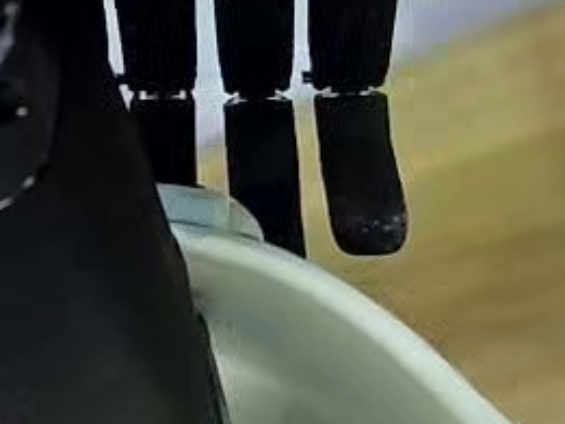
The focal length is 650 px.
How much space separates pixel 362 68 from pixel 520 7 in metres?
0.129

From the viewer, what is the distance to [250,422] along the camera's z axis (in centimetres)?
11.7

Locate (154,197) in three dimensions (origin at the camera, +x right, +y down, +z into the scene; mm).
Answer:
(-14, -1, 68)

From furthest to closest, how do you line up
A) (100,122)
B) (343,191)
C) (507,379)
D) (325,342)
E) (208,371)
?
(507,379) > (343,191) > (325,342) > (208,371) > (100,122)

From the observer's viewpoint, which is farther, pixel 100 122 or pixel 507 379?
pixel 507 379

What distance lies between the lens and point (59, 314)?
6.0 cm

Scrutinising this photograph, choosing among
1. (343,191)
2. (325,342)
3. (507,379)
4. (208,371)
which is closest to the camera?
(208,371)

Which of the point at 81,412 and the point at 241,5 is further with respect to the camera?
the point at 241,5

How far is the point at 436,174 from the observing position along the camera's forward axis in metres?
0.228

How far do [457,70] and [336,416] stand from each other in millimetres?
138

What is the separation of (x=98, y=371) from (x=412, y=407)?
5.9 centimetres

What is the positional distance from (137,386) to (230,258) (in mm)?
35

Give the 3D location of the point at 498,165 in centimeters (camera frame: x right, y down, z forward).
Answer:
(6.8, -1.6, 22.4)

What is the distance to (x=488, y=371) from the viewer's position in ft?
0.631

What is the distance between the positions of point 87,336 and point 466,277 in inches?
7.07

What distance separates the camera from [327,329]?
106 mm

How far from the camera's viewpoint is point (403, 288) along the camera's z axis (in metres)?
0.231

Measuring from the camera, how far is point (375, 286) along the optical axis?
0.235 meters

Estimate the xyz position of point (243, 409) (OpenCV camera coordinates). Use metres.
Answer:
(-0.007, 0.034, 0.117)

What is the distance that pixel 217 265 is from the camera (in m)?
0.102

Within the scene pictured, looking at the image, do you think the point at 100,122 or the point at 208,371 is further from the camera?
the point at 208,371

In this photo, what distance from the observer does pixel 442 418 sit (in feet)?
0.354
